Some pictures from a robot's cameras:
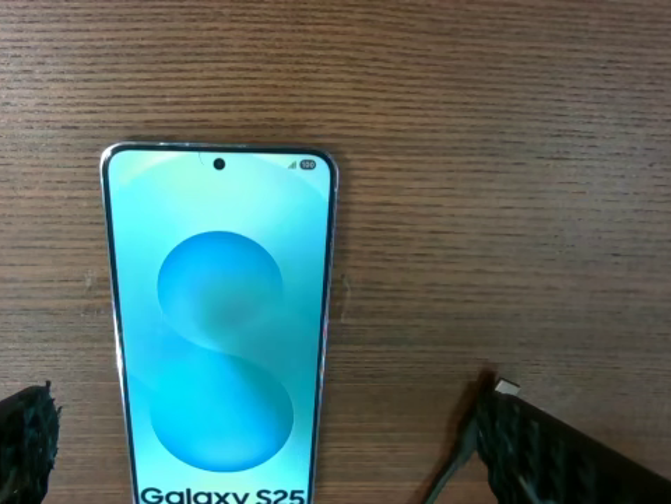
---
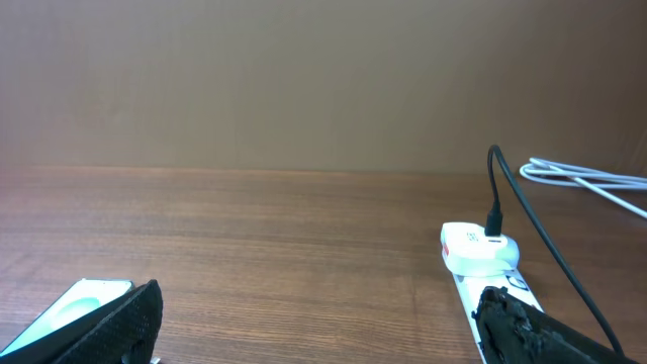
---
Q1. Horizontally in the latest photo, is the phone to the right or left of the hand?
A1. left

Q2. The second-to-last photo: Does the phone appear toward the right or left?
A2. left

